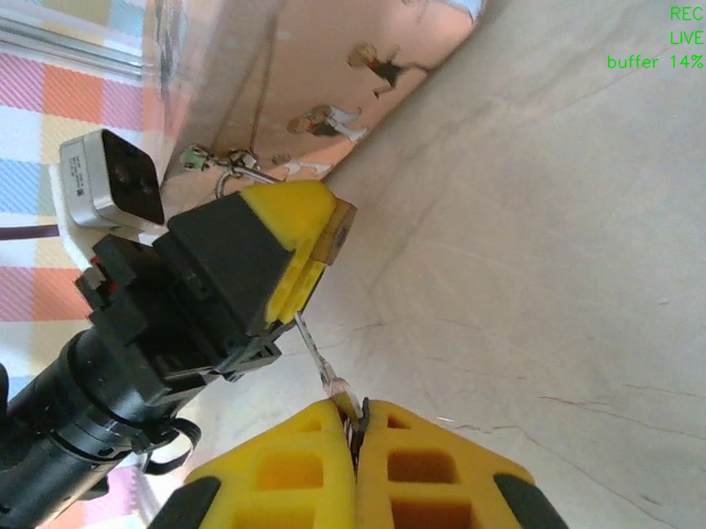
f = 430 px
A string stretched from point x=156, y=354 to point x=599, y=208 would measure 15.9cm.
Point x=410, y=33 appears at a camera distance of 15.8cm.
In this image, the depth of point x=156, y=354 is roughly 15.9cm.
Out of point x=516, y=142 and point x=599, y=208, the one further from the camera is point x=516, y=142.
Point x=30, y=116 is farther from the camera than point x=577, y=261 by 58.1cm.
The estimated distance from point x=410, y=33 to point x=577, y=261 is 10.0cm.
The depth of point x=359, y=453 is 7.0cm.
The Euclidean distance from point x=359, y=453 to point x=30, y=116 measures 88.6cm.
